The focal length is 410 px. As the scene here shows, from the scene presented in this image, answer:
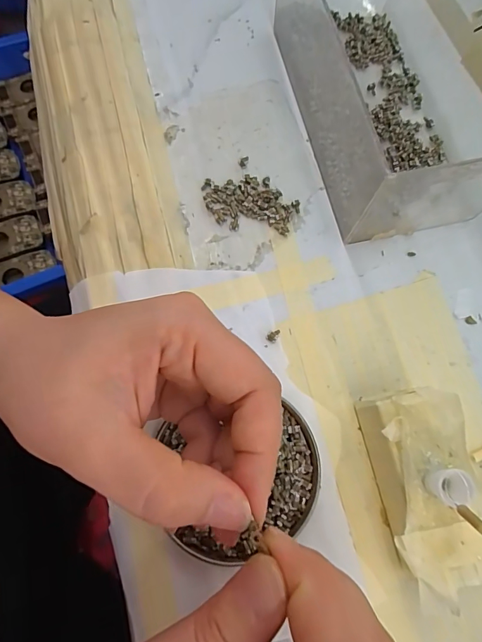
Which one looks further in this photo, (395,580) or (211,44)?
(211,44)

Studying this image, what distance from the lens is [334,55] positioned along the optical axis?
0.889ft

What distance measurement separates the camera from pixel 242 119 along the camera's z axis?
25.9cm

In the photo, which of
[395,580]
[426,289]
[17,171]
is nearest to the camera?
[395,580]

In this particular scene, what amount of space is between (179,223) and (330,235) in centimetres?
9.1

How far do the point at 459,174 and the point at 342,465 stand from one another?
151mm

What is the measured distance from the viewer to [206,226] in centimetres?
24.1

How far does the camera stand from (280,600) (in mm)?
116

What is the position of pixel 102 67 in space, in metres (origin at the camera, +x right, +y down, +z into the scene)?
(-0.089, -0.164, 0.257)

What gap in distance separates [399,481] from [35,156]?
592 mm

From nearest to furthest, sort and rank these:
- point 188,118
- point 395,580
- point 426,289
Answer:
point 395,580
point 426,289
point 188,118

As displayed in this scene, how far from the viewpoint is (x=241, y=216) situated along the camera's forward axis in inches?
9.55

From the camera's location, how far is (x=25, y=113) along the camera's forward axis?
0.574 meters

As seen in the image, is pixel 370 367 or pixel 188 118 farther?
pixel 188 118

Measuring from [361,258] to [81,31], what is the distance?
23.8cm

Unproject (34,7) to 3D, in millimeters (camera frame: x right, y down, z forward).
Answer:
(-147, -225, 285)

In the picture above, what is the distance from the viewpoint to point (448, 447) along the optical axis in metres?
0.180

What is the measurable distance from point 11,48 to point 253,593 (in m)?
0.699

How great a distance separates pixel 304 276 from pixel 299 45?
15.7 centimetres

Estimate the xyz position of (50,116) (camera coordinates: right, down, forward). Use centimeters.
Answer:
(-12.0, -13.1, 25.5)

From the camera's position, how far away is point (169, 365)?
0.464 ft

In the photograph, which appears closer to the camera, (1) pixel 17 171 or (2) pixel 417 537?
(2) pixel 417 537

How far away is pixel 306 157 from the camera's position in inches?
10.11
